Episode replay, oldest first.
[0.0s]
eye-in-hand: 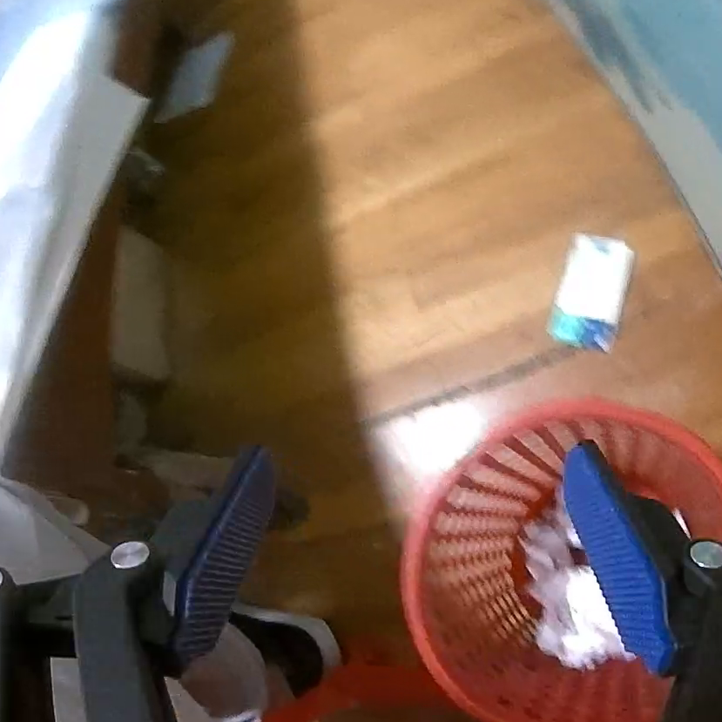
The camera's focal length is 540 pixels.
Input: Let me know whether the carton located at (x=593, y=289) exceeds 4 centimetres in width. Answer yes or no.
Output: Yes
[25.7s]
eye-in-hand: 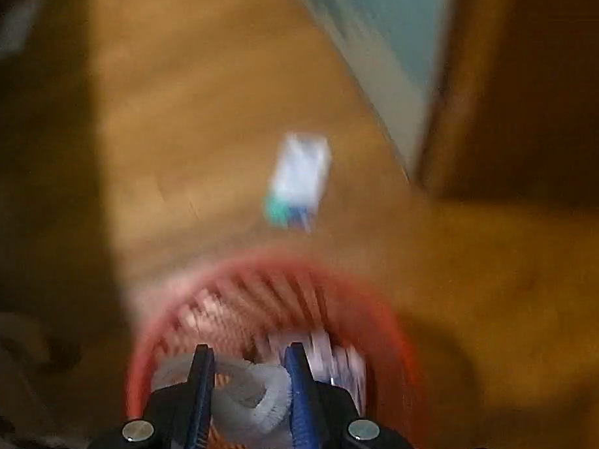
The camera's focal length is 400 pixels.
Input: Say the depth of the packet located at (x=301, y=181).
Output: 67.3 centimetres
